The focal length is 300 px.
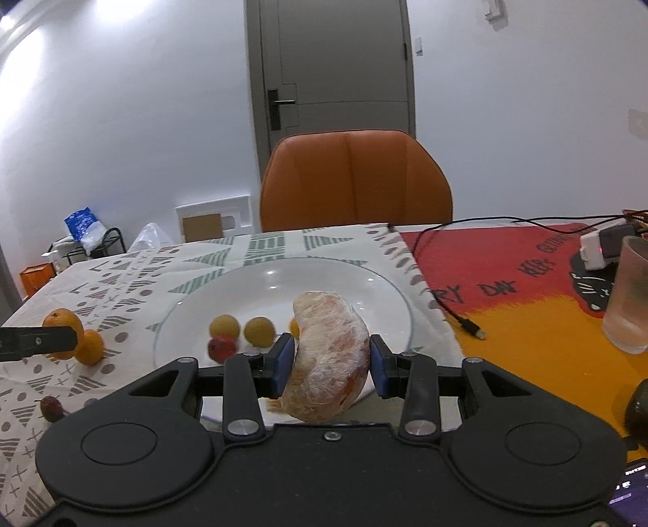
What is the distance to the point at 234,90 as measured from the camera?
1.365m

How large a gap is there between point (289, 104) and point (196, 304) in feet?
4.865

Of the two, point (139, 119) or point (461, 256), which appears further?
point (139, 119)

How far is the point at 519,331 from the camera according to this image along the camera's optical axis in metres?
0.250

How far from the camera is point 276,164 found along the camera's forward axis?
2.206 feet

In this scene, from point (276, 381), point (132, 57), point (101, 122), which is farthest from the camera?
point (101, 122)

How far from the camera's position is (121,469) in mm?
36

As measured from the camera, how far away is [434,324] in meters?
0.243

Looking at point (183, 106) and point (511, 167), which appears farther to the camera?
point (183, 106)

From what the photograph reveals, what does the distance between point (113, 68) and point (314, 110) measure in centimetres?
131.1

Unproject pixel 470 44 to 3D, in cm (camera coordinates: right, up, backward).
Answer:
(51.7, 83.6, -81.3)

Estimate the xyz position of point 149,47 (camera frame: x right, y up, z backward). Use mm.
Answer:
(-1053, 1269, -1145)

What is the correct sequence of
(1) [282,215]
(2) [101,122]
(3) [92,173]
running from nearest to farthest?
(1) [282,215]
(2) [101,122]
(3) [92,173]

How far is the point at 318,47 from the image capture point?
1.306m

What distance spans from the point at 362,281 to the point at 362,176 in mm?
529

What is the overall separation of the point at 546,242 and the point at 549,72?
51.9cm

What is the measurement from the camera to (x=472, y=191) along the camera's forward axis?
1111 mm

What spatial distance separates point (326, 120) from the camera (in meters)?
1.495

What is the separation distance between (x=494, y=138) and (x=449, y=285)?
32.74 inches

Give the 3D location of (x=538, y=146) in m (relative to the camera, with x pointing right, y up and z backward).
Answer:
(0.587, 0.344, -0.664)

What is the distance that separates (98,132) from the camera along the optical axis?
1.315 meters

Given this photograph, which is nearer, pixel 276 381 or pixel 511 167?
pixel 276 381

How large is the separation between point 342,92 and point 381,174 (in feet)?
3.235
